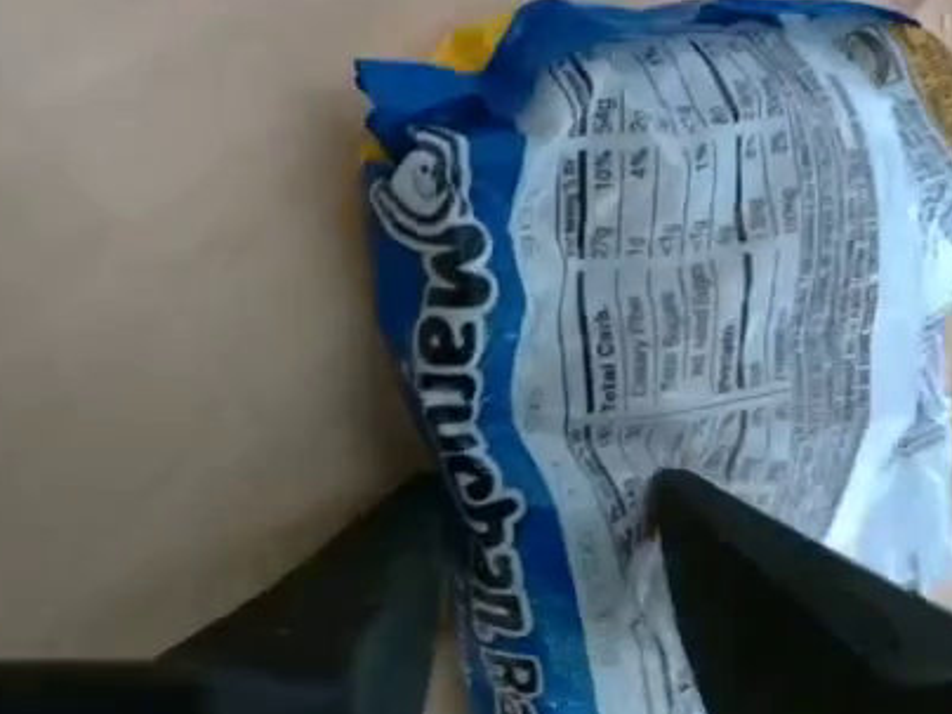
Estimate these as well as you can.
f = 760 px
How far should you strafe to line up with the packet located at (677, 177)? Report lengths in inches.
0.5 to the right
